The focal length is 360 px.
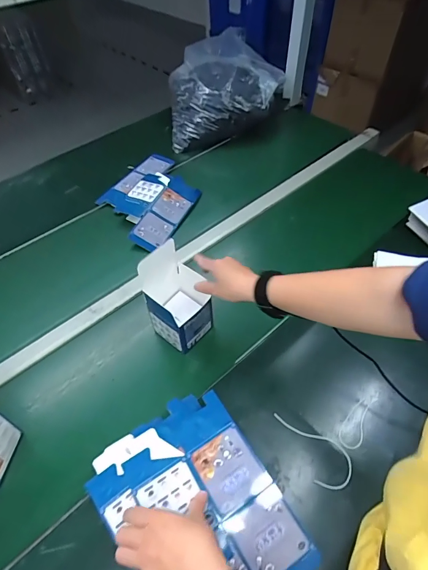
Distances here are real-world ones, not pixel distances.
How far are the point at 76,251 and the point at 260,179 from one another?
60.9 cm

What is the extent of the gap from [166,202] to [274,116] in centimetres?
46.5

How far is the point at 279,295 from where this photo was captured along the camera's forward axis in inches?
18.65

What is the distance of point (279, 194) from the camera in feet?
2.968

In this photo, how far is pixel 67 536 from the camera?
0.465 metres

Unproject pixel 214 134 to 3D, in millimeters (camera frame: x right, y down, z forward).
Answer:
(1, -426, 1009)

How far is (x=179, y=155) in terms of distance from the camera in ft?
3.302

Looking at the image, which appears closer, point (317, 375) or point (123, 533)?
point (123, 533)

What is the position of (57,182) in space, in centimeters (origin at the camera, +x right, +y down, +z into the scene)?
(-41.5, -27.1, 94.5)

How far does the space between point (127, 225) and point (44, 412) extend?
441mm

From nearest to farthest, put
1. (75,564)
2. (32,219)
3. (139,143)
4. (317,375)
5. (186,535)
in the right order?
(186,535) → (75,564) → (317,375) → (32,219) → (139,143)

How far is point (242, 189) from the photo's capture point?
42.85 inches

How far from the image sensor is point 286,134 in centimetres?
109.4

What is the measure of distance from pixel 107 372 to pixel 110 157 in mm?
646

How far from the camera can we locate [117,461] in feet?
1.576

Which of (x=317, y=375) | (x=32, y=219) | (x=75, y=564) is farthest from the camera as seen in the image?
(x=32, y=219)

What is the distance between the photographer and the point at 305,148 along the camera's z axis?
1.133 m

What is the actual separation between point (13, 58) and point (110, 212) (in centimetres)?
204.3

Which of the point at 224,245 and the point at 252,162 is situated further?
the point at 252,162

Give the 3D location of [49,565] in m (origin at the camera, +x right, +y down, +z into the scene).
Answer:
(-0.206, 0.352, 0.448)

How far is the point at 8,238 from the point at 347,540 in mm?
842

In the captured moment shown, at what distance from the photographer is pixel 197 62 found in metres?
1.055

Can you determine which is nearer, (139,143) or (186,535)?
(186,535)
